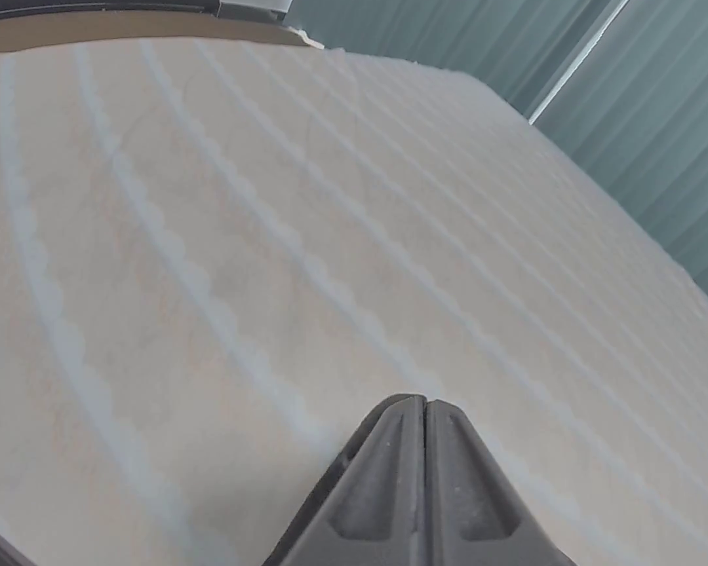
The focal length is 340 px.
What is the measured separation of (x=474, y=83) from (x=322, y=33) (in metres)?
1.156

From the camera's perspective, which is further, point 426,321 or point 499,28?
point 499,28

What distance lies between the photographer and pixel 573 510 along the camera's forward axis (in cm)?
19.5

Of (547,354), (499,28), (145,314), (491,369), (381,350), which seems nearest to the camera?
(145,314)

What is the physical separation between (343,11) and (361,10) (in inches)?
5.07

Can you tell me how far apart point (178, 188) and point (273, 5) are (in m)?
2.060

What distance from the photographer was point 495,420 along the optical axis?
22.4cm

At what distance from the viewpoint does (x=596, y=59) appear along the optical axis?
934 millimetres

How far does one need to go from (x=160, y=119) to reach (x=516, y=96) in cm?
145.0

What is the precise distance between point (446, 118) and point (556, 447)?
572 millimetres

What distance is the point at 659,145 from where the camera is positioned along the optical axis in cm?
93.2

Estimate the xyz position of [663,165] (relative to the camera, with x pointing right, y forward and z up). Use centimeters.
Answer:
(123.9, 95.5, 44.6)

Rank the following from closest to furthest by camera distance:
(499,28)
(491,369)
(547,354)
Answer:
(491,369) → (547,354) → (499,28)

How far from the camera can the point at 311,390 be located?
19.1 cm

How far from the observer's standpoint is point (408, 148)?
0.424 m

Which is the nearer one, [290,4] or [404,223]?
[404,223]

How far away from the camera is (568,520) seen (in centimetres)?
18.8

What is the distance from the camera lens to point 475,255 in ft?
1.107

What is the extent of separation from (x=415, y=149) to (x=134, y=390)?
41.1 centimetres

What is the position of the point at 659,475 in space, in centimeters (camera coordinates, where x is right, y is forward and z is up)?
(29.8, 24.1, -21.8)

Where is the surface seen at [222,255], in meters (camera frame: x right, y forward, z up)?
(-0.085, 0.217, 0.016)

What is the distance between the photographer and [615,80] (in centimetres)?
92.8
